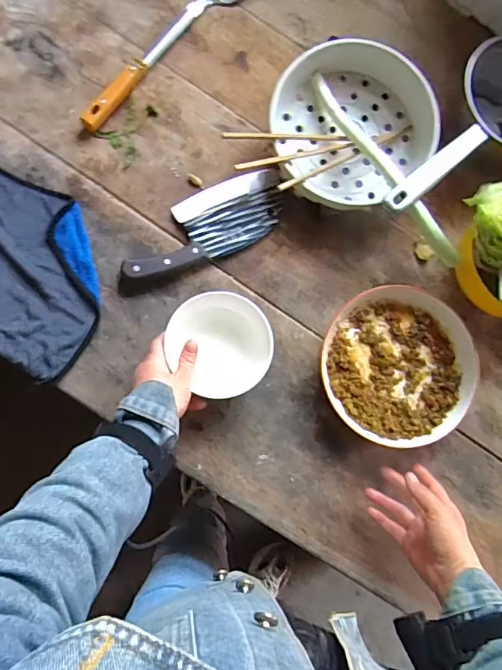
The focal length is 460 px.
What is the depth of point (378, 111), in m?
0.588
